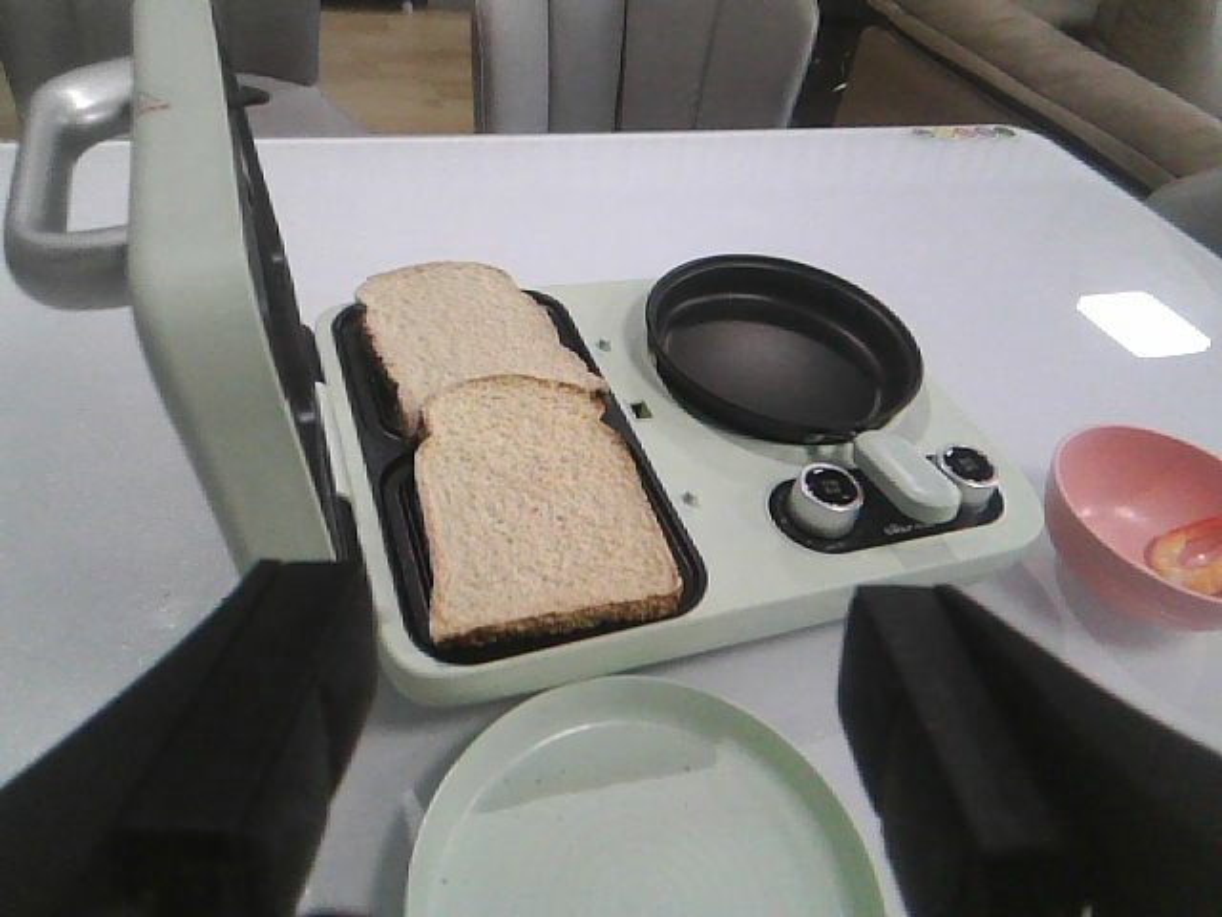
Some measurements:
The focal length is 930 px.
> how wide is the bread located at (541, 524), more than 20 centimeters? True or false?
false
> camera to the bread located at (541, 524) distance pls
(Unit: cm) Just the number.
41.5
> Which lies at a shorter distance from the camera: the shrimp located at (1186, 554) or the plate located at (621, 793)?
plate
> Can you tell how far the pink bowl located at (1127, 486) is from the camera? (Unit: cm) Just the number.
56.8
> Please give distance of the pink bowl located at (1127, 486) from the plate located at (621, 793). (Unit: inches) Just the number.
14.5
